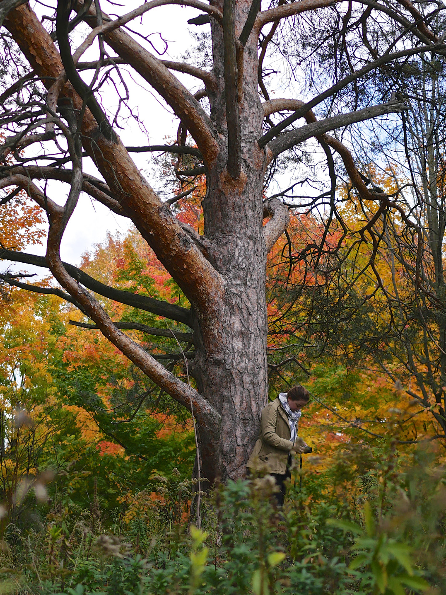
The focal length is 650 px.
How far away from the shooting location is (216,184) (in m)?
6.35

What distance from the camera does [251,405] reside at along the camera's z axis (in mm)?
5846

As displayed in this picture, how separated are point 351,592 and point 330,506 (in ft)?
0.90

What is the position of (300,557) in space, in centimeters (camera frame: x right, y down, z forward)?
(26, 89, 229)

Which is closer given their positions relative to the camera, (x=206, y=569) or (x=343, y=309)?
(x=206, y=569)

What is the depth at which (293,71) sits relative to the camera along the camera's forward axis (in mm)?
8832

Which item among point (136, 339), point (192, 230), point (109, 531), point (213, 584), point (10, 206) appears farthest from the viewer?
point (136, 339)

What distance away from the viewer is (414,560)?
1580mm

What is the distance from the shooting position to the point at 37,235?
426 inches

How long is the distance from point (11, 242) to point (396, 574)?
32.4 ft

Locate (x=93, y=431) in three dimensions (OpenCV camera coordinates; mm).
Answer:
(-2492, 2565, 12631)

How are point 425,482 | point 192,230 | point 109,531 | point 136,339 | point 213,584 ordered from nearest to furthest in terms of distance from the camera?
point 425,482 < point 213,584 < point 109,531 < point 192,230 < point 136,339

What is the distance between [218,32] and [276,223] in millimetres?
2232

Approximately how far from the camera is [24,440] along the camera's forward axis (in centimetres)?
617

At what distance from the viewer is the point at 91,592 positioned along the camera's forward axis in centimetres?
230

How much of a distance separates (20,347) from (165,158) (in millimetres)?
4962

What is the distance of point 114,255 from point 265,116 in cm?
3167

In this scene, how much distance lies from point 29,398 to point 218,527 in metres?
10.9

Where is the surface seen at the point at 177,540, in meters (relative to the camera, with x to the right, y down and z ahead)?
(-0.16, 0.85, 2.33)

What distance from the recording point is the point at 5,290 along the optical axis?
8161 mm

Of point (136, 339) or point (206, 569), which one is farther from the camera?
point (136, 339)

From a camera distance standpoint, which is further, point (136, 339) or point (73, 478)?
point (136, 339)

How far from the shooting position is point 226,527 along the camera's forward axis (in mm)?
2146
